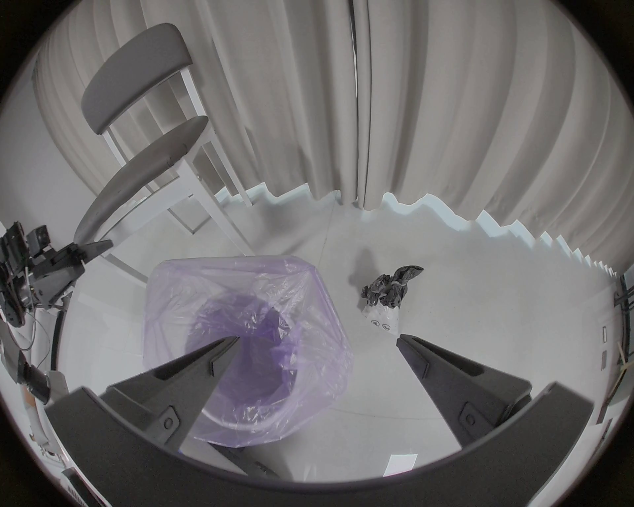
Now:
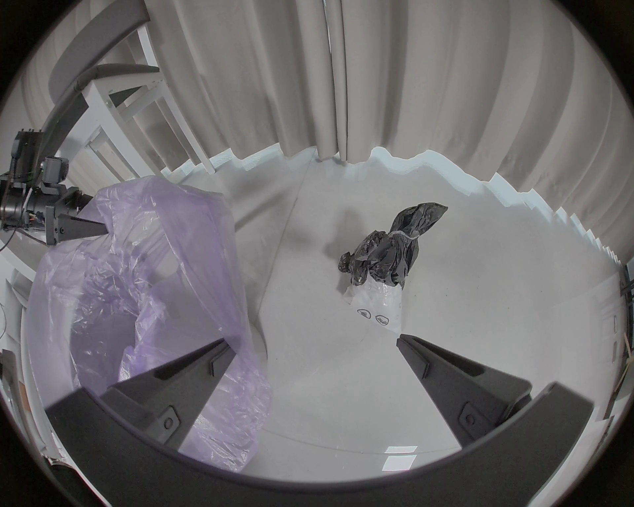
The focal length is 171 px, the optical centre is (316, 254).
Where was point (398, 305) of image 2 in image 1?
[396, 318]
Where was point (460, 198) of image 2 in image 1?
[451, 233]
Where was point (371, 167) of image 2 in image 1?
[382, 210]
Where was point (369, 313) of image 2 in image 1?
[379, 322]
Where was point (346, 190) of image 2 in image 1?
[363, 232]
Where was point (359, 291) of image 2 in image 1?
[373, 310]
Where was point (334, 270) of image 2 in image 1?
[355, 294]
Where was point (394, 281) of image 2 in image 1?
[393, 306]
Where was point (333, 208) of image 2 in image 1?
[353, 247]
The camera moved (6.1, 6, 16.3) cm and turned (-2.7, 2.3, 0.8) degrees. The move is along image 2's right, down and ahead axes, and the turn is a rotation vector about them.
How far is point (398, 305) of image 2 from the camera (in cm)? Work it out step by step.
Same point in image 1: (396, 318)
Lens distortion: too large to triangulate
Depth: about 24.0 cm
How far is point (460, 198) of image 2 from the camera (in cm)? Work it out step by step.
Same point in image 1: (451, 233)
Lens distortion: too large to triangulate
Depth: about 38.4 cm
